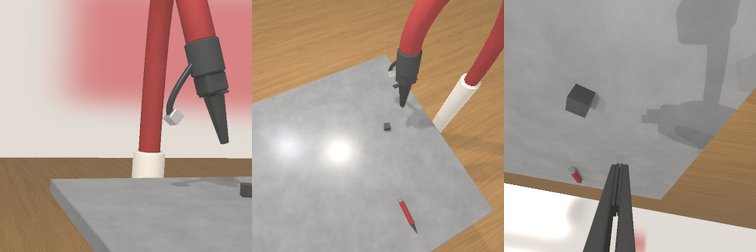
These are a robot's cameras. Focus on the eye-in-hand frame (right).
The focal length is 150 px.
Query: Length of the straight line joining the cube at (579,100) and the point at (519,125)? Report lengths in millimetres.
Result: Roughly 186 mm.
Query: What is the Euclidean distance between the marker at (575,174) and the point at (562,180)? Report lengths in millimetres.
Result: Roughly 165 mm.
Query: Give me the depth of the point at (618,52). Report lengths in millimetres.
Result: Roughly 136 mm.
Query: Estimate depth: the marker at (575,174). Report lengths in millimetres.
Result: Roughly 398 mm.
